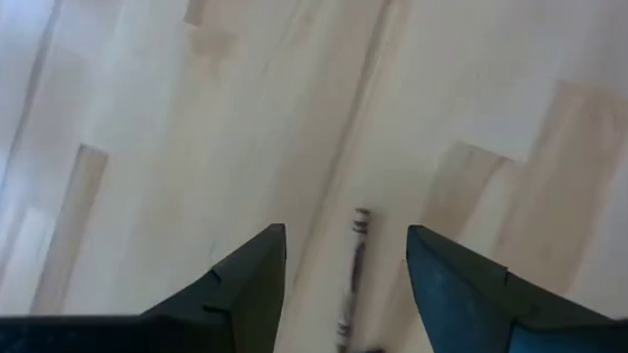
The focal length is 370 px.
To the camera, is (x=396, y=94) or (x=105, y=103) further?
(x=105, y=103)

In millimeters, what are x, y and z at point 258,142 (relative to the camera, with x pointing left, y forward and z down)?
(33, 219, -20)

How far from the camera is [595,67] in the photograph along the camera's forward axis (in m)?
0.190

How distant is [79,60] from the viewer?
0.237m

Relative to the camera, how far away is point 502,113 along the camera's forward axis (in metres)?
0.198

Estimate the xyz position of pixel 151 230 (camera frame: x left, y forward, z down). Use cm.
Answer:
(10.3, 23.1, 3.4)

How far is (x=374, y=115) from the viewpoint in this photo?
8.21 inches

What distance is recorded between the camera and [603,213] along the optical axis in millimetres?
191

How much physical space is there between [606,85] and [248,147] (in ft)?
0.648

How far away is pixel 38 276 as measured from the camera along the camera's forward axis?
245mm

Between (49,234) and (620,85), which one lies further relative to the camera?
(49,234)

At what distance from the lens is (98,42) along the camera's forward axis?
23.5 centimetres

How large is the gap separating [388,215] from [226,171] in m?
0.100

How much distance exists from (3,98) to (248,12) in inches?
7.08

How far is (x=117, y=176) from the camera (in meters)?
0.234

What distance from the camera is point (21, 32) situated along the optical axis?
244 mm

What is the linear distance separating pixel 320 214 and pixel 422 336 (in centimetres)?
9.0

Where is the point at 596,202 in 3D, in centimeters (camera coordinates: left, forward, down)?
(-15.0, 19.1, 1.4)

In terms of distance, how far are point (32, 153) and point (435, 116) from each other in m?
0.262

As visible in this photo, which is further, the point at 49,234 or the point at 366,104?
the point at 49,234

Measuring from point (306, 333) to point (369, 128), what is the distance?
127 mm
